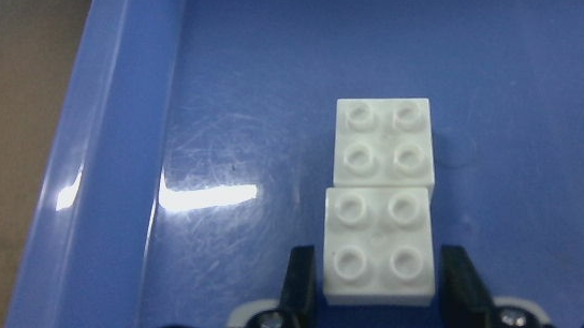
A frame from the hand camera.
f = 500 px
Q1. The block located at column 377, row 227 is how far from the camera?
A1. about 15.0 cm

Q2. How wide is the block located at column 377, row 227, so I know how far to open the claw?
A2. about 3.1 cm

